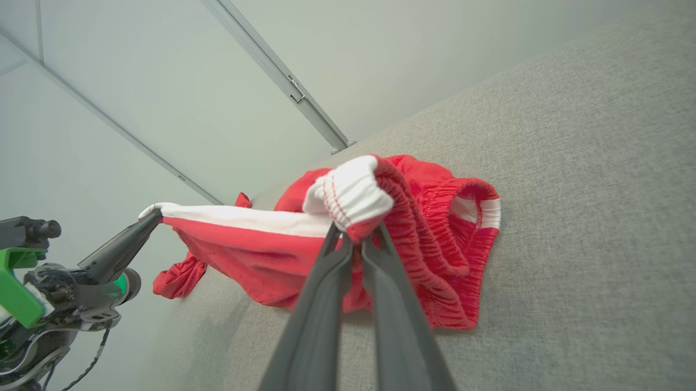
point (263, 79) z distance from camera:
0.76 metres.
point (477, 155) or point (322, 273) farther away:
Point (477, 155).
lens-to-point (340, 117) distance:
0.79 metres.
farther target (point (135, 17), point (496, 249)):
Point (135, 17).
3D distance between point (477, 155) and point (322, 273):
0.21 metres.
